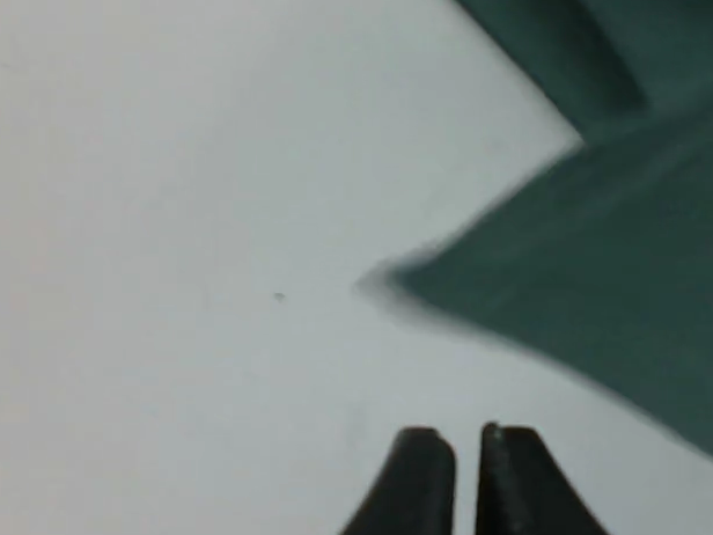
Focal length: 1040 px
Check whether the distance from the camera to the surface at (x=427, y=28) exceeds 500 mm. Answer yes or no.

no

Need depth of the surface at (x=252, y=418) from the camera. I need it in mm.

364

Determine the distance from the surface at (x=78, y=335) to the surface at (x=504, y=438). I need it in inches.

12.0

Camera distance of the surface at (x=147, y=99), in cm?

34.9

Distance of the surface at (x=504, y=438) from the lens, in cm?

11.1

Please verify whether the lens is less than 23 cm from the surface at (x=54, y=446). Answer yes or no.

no

